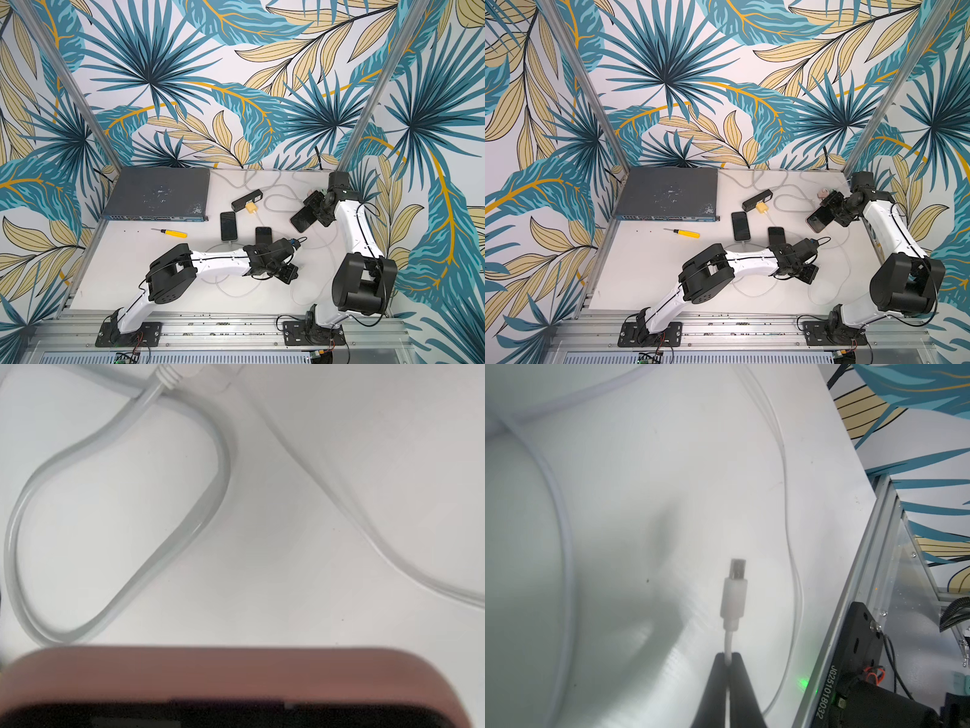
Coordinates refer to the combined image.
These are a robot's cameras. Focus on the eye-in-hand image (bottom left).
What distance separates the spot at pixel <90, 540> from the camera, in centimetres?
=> 28.8 cm
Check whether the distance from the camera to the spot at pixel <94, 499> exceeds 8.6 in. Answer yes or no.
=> Yes
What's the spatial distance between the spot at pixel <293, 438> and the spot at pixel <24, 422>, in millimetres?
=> 187 mm
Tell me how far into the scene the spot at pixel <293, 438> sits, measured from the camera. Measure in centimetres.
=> 23.8 cm
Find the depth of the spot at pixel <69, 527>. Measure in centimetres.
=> 29.4 cm
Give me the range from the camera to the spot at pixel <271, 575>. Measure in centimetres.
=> 24.6 cm
